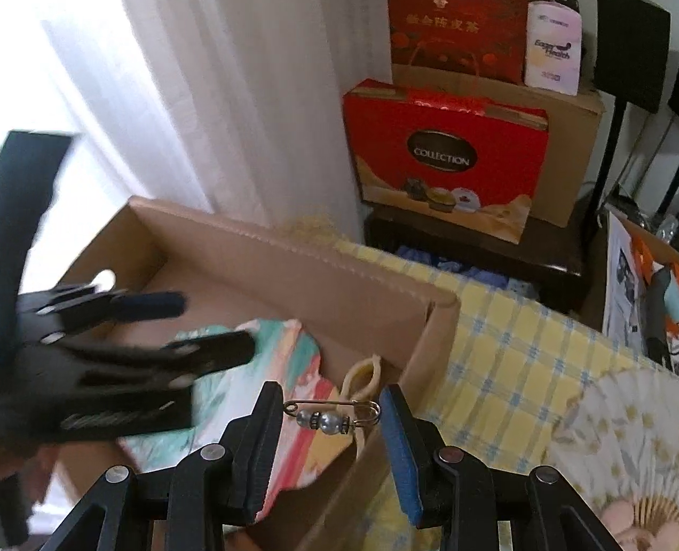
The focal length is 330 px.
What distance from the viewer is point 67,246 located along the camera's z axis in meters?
0.299

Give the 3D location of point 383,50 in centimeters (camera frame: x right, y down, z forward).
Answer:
(7.6, -38.5, 46.0)

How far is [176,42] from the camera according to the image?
0.632 ft

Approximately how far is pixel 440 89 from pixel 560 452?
522 millimetres

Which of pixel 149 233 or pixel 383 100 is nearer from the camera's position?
pixel 149 233

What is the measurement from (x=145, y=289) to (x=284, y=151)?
0.819 ft

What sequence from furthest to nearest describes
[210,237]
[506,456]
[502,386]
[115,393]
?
[210,237]
[502,386]
[506,456]
[115,393]

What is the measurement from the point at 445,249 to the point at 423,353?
0.476 metres

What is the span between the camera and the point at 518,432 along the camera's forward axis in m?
0.207

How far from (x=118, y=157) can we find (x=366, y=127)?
1.245 ft

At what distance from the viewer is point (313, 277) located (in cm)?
21.9

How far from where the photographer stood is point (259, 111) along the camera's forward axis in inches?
12.38

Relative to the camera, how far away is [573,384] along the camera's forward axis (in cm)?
21.7

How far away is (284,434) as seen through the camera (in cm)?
22.0

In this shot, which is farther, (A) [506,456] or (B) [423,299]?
(A) [506,456]

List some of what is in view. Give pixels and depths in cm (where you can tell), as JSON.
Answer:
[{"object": "yellow checked cloth", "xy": [515, 358], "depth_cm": 24.3}, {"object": "dark cabinet", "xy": [478, 251], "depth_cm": 55.5}, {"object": "red gift bag", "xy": [457, 22]}, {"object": "white sheer curtain", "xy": [211, 86], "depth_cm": 24.5}]

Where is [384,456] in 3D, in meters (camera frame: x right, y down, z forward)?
(0.020, 0.079, 0.128)

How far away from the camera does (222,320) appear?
317 mm
